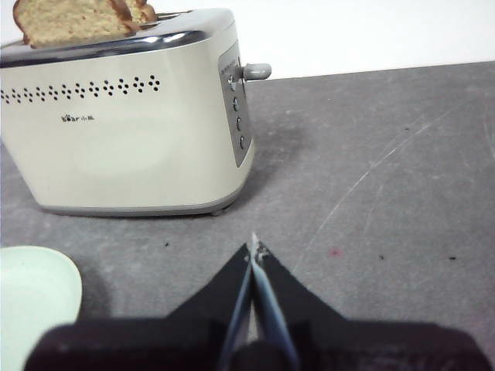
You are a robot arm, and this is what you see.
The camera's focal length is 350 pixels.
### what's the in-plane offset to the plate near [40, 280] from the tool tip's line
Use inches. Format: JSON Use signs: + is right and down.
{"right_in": -7.3, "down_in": 4.6}

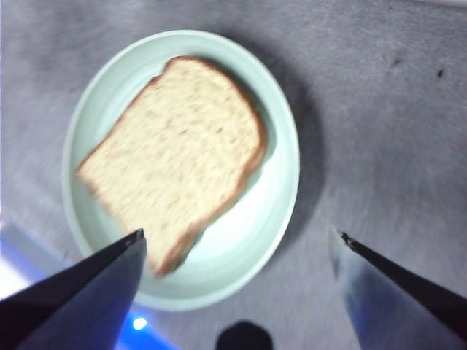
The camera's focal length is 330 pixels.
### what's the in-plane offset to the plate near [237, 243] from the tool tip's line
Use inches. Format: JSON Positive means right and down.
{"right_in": 0.0, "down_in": 2.4}

